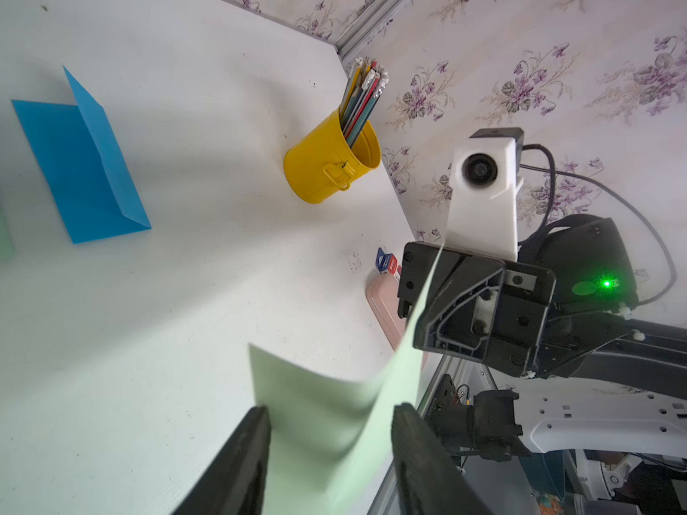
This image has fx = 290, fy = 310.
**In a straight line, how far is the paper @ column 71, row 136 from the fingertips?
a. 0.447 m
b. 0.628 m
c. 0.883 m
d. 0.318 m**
d. 0.318 m

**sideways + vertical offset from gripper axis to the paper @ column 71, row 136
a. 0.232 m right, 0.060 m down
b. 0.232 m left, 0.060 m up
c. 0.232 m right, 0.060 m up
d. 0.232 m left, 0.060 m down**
b. 0.232 m left, 0.060 m up

